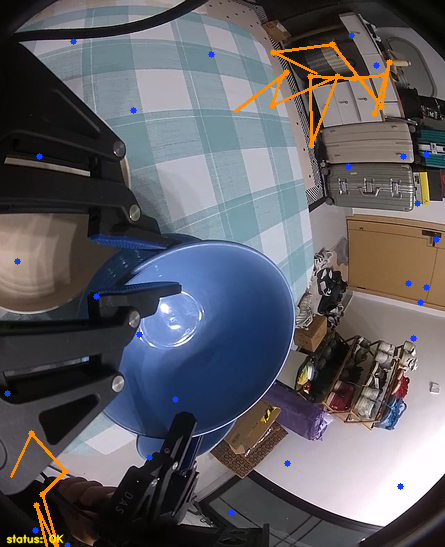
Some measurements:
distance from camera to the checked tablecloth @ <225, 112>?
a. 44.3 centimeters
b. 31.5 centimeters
b
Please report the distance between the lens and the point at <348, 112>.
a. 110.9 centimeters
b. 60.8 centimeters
a
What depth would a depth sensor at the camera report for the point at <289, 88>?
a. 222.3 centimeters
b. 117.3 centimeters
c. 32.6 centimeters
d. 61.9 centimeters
b
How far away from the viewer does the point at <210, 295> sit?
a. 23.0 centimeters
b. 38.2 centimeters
a
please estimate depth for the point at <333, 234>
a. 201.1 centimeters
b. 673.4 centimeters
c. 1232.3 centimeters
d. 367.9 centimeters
a
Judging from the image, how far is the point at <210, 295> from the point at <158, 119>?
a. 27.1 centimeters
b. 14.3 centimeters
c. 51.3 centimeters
a
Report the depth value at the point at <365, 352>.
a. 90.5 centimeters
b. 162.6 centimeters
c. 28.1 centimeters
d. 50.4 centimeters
b
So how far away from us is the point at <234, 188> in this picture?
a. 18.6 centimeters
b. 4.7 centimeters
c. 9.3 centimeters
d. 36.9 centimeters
d
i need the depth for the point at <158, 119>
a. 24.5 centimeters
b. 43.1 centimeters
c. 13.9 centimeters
a
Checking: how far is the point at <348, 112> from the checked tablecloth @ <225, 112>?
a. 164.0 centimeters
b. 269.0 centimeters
a
